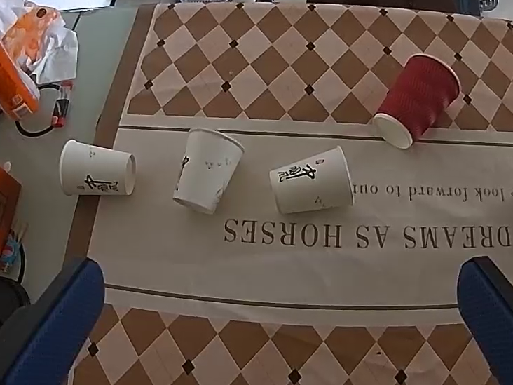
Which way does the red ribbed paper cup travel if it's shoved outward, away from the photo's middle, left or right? Right
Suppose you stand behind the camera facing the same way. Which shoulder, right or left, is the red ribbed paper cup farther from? Left
